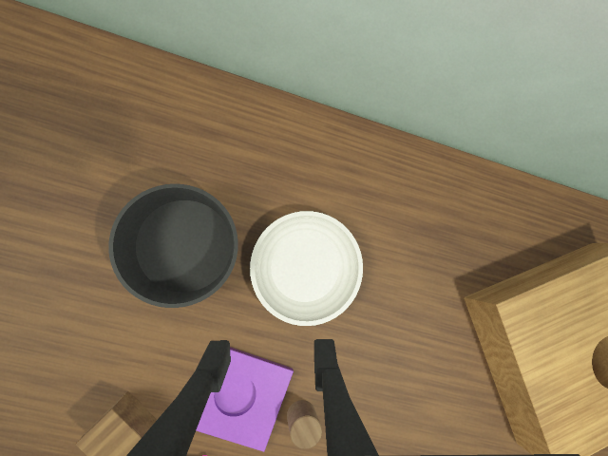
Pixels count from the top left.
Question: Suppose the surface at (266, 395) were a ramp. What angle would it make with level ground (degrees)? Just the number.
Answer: 0

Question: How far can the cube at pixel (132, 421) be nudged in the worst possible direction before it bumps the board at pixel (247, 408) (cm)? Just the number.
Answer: 3

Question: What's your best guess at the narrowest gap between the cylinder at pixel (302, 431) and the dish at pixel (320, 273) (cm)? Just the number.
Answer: 8

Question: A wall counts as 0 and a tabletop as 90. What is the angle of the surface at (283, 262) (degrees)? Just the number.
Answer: 90

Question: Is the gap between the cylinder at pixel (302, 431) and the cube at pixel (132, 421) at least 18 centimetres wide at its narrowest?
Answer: no

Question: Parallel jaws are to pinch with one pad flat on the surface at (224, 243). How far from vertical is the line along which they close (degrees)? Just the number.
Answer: 0

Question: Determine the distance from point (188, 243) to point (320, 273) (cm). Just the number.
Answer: 13

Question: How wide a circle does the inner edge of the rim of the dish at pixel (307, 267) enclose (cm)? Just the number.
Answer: 10

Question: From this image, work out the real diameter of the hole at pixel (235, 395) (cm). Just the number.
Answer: 4

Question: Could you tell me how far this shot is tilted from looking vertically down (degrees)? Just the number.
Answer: 9

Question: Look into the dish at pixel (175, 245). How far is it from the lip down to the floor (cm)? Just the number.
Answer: 4

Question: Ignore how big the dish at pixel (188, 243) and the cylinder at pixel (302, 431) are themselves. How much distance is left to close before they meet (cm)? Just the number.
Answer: 14

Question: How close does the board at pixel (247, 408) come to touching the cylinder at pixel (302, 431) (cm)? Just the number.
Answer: 1

